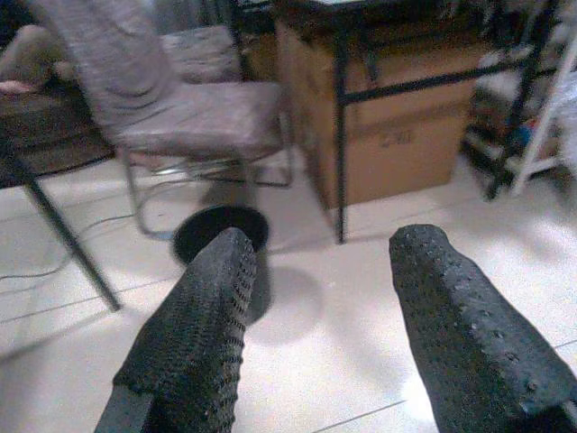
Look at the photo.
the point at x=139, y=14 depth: 111.4 cm
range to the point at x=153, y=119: 104.5 cm
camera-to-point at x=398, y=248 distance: 10.3 cm
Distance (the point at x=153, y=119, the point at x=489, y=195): 111.2 cm
